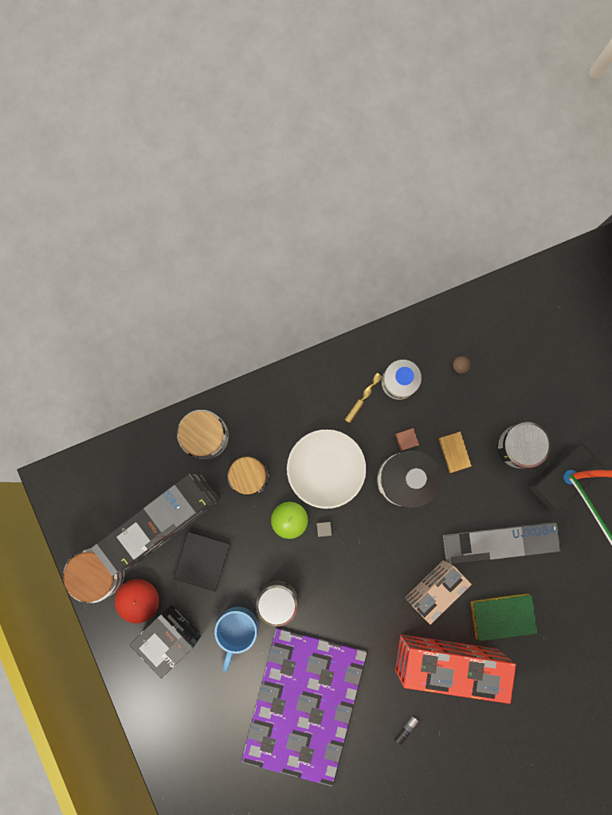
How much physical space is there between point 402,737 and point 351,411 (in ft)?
1.81

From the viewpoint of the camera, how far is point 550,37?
3.26 meters

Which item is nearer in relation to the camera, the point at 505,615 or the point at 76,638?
the point at 505,615

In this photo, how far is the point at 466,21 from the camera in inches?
128.41

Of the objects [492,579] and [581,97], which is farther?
[581,97]

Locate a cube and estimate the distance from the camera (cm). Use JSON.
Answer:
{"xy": [407, 439], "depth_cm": 246.0}

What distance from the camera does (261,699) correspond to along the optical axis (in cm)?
244.3

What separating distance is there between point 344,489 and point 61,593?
70.0 centimetres

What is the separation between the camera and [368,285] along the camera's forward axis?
3.23 meters

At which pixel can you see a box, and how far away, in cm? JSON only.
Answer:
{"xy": [155, 524], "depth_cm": 218.5}

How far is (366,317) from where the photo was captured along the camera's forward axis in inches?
126.96

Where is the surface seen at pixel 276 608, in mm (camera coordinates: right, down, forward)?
(-48, 322, 2353)

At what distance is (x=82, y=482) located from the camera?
2.48 m

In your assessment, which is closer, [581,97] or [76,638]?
[76,638]

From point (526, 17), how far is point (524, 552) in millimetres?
1384

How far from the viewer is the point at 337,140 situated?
3246 millimetres

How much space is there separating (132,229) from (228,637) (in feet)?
3.68

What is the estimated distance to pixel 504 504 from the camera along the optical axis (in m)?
2.48

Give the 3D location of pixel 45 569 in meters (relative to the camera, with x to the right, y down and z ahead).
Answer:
(-0.495, 0.308, 2.793)
